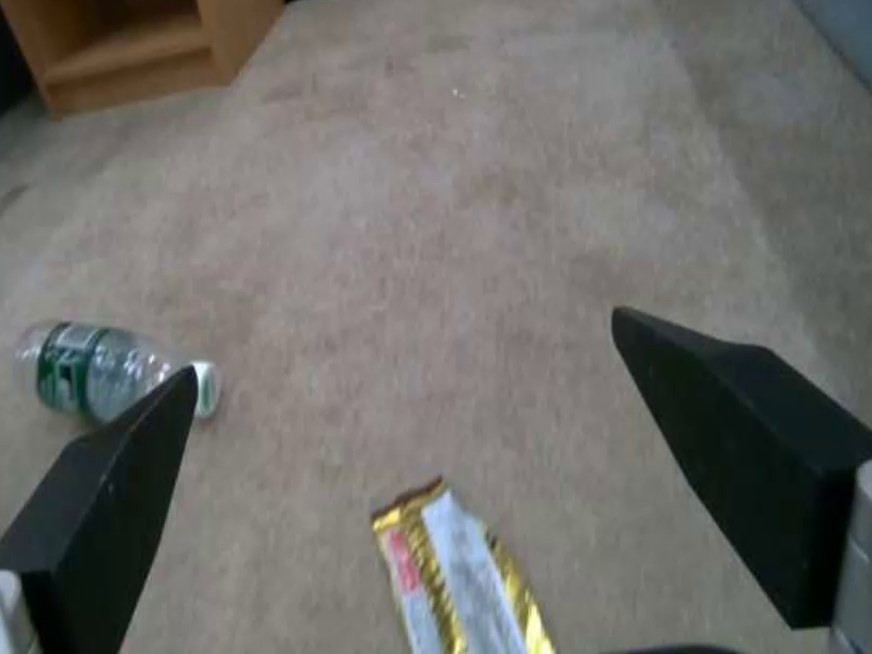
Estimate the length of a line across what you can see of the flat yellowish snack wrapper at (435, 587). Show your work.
True size ≈ 6.7 cm
Endpoints: (395, 603), (511, 560)
Apparent size = √((511 - 395)² + (603 - 560)²) = 124 px
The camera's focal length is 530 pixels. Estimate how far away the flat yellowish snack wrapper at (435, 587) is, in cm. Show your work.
Depth = focal length × true size / apparent size = 530 × 6.7 / 124 = 28.6 cm
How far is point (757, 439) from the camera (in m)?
0.08
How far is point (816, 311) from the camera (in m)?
0.34
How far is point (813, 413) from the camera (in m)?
0.08
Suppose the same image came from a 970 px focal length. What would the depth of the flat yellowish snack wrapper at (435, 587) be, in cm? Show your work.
Depth = focal length × true size / apparent size = 970 × 6.7 / 124 = 52.4 cm
